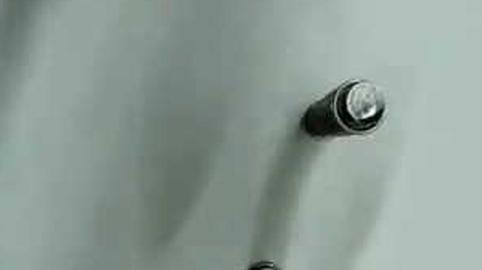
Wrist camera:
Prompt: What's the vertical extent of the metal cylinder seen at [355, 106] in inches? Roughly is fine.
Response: 2 inches

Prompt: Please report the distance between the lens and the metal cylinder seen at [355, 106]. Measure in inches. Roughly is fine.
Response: 4 inches

